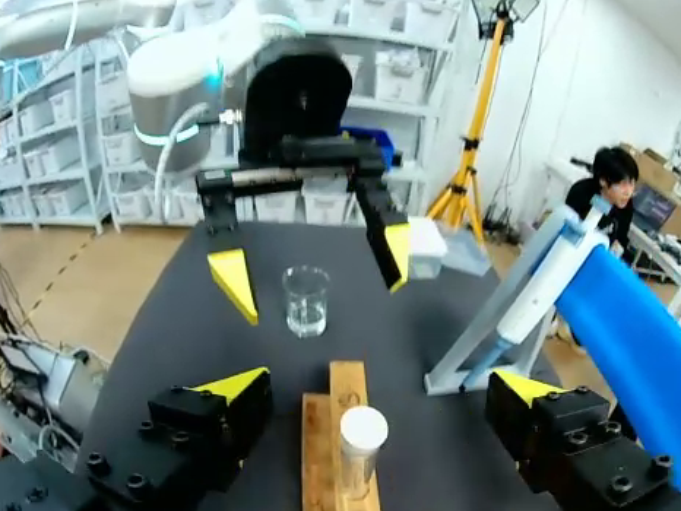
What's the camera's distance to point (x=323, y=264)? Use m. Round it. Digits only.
0.59
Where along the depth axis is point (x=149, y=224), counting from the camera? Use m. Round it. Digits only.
2.14
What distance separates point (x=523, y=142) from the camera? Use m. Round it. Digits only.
2.14
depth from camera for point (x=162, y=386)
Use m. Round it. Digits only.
0.34
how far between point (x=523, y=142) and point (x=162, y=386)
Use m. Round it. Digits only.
2.77
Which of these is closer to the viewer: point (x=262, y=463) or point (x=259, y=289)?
point (x=262, y=463)
